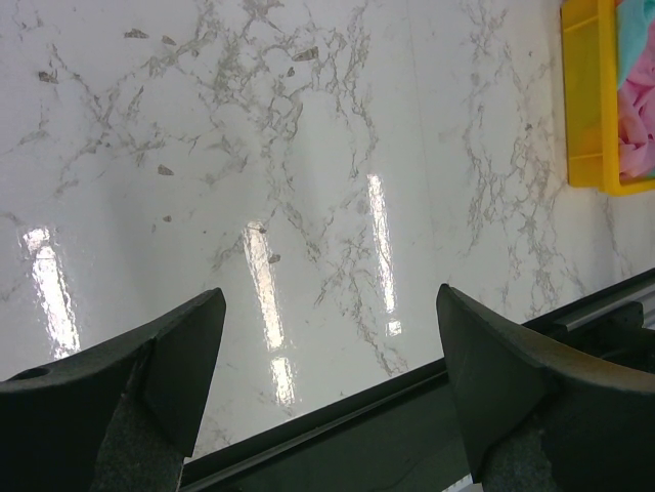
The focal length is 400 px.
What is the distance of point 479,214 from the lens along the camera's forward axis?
431 millimetres

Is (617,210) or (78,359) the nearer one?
(78,359)

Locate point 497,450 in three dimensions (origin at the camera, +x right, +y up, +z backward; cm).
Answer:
(4.0, -4.9, -9.6)

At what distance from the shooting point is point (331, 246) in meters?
0.348

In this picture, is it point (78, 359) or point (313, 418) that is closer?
point (78, 359)

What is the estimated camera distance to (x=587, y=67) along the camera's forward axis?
1.487 feet

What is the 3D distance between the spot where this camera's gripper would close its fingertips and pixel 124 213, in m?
0.190

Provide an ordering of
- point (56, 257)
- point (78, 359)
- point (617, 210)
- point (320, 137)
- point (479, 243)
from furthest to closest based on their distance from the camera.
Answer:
point (617, 210)
point (479, 243)
point (320, 137)
point (56, 257)
point (78, 359)

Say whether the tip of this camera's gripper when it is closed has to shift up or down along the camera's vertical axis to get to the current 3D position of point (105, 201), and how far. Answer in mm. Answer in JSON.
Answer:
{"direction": "up", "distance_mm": 49}

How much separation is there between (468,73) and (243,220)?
28.1 cm

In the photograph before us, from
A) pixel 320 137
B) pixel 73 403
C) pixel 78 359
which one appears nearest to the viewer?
pixel 73 403

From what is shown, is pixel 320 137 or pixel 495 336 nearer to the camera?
pixel 495 336

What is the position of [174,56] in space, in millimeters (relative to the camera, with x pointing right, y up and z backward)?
(-112, 134, -279)

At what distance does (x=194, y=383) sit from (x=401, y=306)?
0.291 meters

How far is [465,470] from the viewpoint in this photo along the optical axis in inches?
17.10

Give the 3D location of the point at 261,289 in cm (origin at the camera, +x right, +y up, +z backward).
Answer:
(-5.7, -3.3, -32.0)

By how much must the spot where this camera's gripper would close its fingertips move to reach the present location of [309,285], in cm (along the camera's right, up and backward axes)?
(-1.8, -1.3, -19.1)

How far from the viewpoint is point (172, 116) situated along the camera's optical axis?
28.1 centimetres

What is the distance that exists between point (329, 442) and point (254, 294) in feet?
0.503

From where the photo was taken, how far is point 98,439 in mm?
70

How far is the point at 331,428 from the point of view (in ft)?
1.179

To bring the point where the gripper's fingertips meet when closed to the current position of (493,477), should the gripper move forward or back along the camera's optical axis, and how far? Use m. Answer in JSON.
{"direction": "back", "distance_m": 0.051}

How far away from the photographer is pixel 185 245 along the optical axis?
291 millimetres

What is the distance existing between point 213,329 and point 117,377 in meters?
0.060

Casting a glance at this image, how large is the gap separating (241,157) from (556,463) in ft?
0.922

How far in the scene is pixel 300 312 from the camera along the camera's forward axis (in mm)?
337

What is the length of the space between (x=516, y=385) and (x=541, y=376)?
0.038 feet
